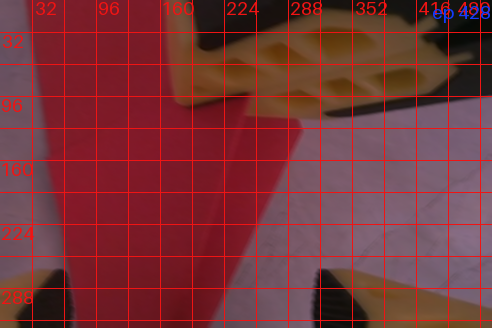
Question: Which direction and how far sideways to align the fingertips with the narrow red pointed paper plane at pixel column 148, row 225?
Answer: My estimate is 11 millimetres left.

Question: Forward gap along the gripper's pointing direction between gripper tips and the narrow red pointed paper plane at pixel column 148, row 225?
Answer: 28 millimetres along the approach axis.

